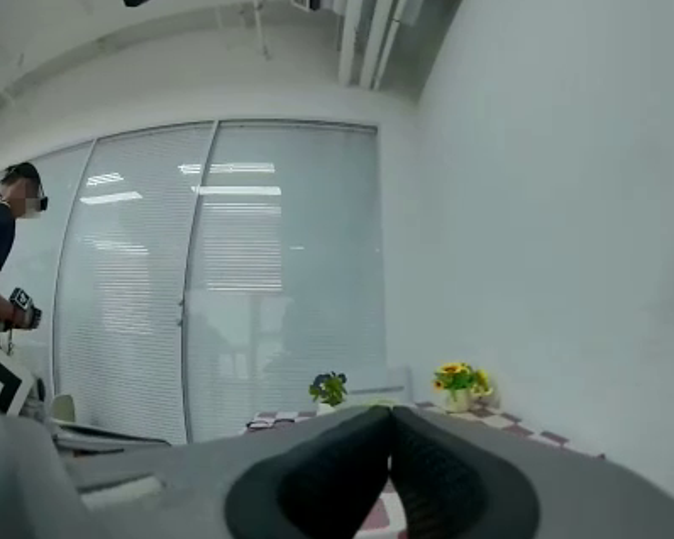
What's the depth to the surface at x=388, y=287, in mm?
In this image, the depth of the surface at x=388, y=287 is roughly 1391 mm.
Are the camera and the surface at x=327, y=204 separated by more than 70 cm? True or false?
true
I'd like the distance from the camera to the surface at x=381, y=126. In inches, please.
The surface at x=381, y=126 appears at a camera distance of 66.4 in.
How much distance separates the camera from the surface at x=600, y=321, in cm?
From the viewpoint of this photo, the surface at x=600, y=321 is 34.6 cm away.
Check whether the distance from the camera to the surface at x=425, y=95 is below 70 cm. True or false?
false
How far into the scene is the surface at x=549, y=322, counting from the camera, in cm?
The estimated depth of the surface at x=549, y=322 from the camera is 49.3 cm.
